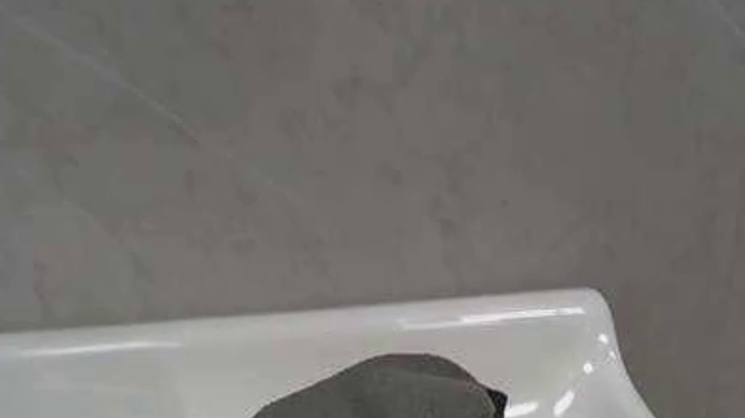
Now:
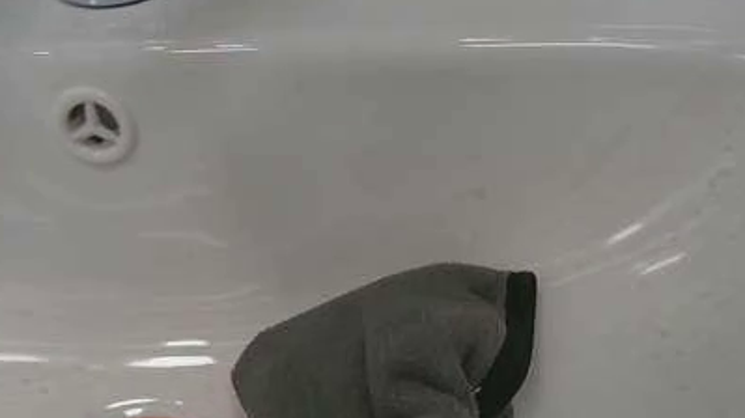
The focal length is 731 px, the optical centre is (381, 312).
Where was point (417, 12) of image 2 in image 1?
out of view
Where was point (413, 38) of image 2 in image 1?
out of view
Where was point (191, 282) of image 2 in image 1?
out of view
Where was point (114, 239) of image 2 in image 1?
out of view
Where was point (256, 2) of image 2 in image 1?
out of view
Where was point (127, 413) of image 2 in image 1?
out of view
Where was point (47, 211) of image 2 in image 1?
out of view
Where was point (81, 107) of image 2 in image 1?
out of view
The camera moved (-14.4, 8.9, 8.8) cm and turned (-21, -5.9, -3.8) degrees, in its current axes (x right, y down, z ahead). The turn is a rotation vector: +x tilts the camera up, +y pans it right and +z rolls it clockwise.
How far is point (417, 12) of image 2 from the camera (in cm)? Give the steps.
Match in image 1: out of view, so can't triangulate
Depth ≈ 25.8 cm
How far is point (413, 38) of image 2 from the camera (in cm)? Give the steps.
Match in image 1: out of view, so can't triangulate
Depth ≈ 24.7 cm
